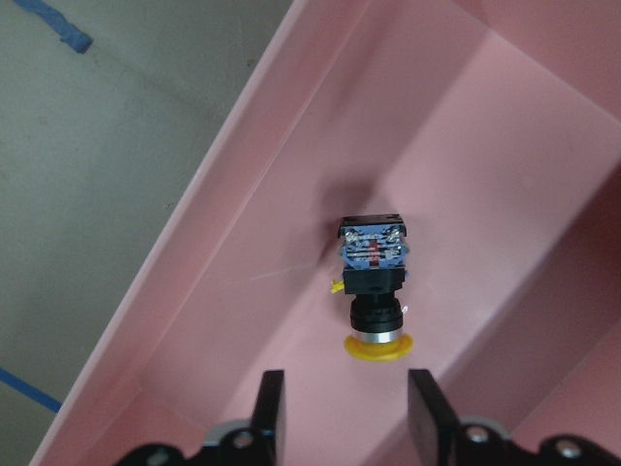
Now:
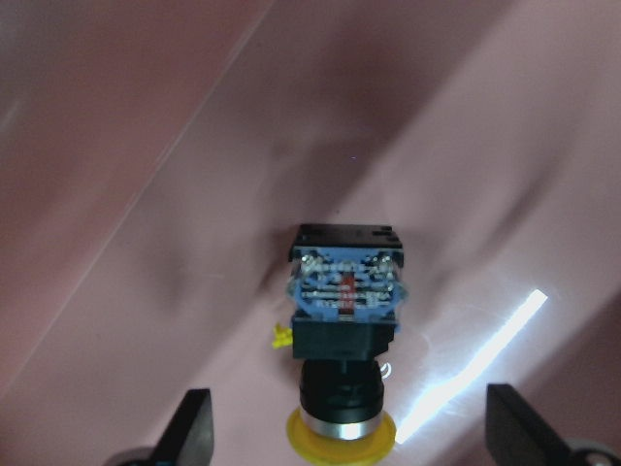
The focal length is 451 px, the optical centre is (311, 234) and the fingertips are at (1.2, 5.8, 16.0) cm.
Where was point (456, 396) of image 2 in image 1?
[454, 323]
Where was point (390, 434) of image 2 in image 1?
[408, 341]
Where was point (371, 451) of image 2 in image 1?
[397, 349]
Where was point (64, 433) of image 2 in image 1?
[197, 366]
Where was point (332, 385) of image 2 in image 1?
[369, 310]
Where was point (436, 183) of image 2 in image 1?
[423, 186]
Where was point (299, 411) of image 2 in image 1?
[351, 335]
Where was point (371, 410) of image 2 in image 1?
[394, 324]
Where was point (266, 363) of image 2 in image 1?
[327, 310]
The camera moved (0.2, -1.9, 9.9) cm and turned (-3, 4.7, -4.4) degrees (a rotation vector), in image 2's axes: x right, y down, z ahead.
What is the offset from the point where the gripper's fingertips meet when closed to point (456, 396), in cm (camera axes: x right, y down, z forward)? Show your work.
In image 1: (454, 323)
Lens distortion: small
Without the rotation = (454, 323) rotated by (3, -4.7, 4.4) degrees = (407, 306)
Disparity in y = 306 - 396 = -90 px
Pixels from centre = 306 - 234 = 72 px
Depth = (focal length * move down - pixels from centre * move ahead) / disparity = (451 * (-1.9) - 72 * 9.9) / (-90) = (-856.9 - 712.8) / (-90) = -1569.7 / (-90) = 17.4 cm
Right of the camera = (x - centre x) * depth / focal length = (456 - 311) * 17.4 / 451 = 5.6 cm
Down from the camera = (y - centre y) * depth / focal length = (396 - 234) * 17.4 / 451 = 6.3 cm
From the fingertips = (right, down, depth) - fingertips = (5.6, 6.3, 17.4) - (1.2, 5.8, 16.0) = (4.4, 0.5, 1.4) cm
Between the fingers? maybe
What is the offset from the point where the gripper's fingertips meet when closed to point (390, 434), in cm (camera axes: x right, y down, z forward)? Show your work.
In image 1: (408, 341)
Lens distortion: small
Without the rotation = (408, 341) rotated by (3, -4.7, 4.4) degrees = (362, 321)
Disparity in y = 321 - 434 = -113 px
Pixels from centre = 321 - 234 = 87 px
Depth = (focal length * move down - pixels from centre * move ahead) / disparity = (451 * (-1.9) - 87 * 9.9) / (-113) = (-856.9 - 861.3) / (-113) = -1718.2 / (-113) = 15.2 cm
Right of the camera = (x - centre x) * depth / focal length = (390 - 311) * 15.2 / 451 = 2.7 cm
Down from the camera = (y - centre y) * depth / focal length = (434 - 234) * 15.2 / 451 = 6.7 cm
From the fingertips = (right, down, depth) - fingertips = (2.7, 6.7, 15.2) - (1.2, 5.8, 16.0) = (1.5, 0.9, -0.8) cm
Between the fingers? yes
